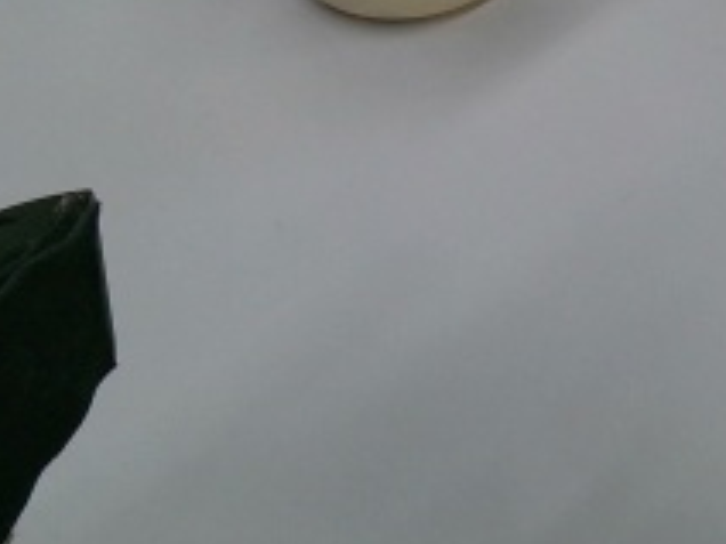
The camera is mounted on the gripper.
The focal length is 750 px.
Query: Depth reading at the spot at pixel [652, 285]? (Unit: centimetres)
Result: 21.0 cm
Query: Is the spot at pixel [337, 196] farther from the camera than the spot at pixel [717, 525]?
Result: yes
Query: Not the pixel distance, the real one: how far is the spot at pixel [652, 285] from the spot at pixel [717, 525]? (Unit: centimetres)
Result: 6.7 cm
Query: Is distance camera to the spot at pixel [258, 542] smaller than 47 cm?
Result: yes
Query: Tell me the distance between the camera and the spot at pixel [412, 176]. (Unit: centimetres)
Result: 24.7 cm
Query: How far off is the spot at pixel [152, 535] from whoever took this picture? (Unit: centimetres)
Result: 19.6 cm
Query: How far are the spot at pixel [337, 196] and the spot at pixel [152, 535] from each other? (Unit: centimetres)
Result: 11.3 cm
